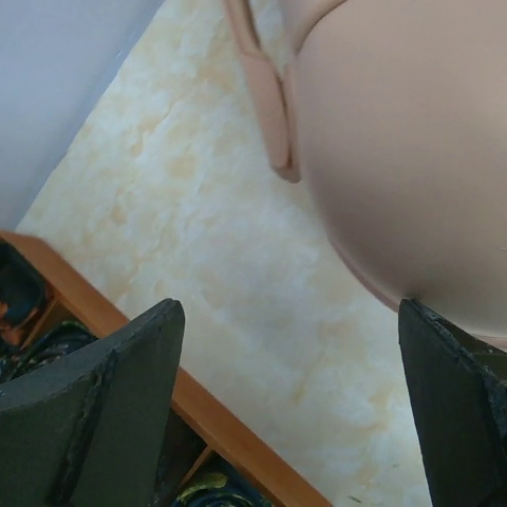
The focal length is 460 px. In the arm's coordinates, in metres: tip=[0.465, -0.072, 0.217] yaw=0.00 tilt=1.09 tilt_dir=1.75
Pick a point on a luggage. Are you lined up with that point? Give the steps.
Luggage: pixel (498, 132)
Going straight down, the gripper lands at: (379, 327)
Offset right in the image ≈ 0.064 m
Offset up in the image ≈ 0.043 m
Image right, in the arm's axes = (cos(yaw), sin(yaw)) = (cos(0.00), sin(0.00)) = (1.000, 0.000)
Image up, in the arm's axes = (-sin(yaw), cos(yaw)) = (0.000, 1.000)
Move = offset right × image right + offset up × image up = 0.064 × (1.000, 0.000) + 0.043 × (0.000, 1.000) = (0.064, 0.043) m
Goal = tip + move = (0.465, -0.072) + (0.064, 0.043) = (0.529, -0.029) m
Distance to move = √(0.064² + 0.043²) = 0.077 m
Lined up (within 0.02 m)? 0.077 ≥ 0.02, so no
